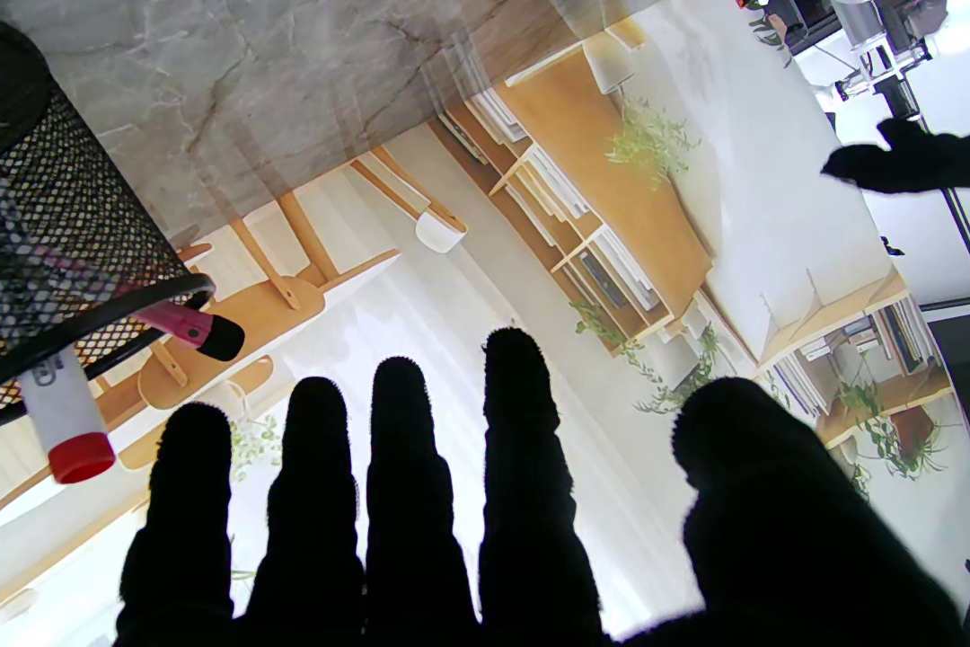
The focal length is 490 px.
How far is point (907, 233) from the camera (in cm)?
204.3
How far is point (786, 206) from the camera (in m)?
0.736
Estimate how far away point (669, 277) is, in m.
0.600
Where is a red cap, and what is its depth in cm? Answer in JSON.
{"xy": [81, 456], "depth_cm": 11.8}
